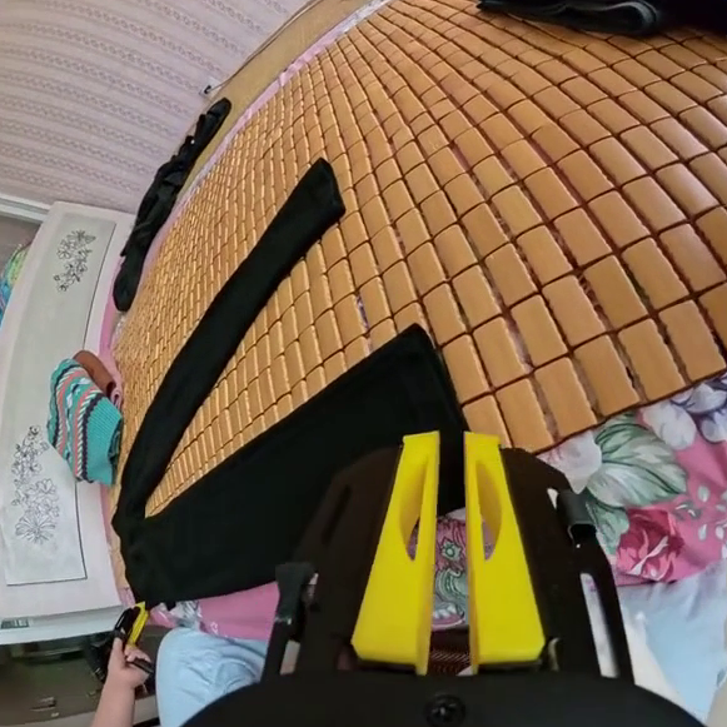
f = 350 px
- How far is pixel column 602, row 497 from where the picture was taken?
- Its depth is about 12.6 cm.
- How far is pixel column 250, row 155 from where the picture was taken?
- Its depth is about 55.2 cm.
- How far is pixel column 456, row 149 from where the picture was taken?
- Its depth is about 23.4 cm.
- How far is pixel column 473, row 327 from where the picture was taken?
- Its depth is about 18.9 cm.
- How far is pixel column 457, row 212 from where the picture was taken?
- Its depth is about 21.6 cm.
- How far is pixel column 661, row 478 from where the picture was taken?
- Its depth is about 11.0 cm.
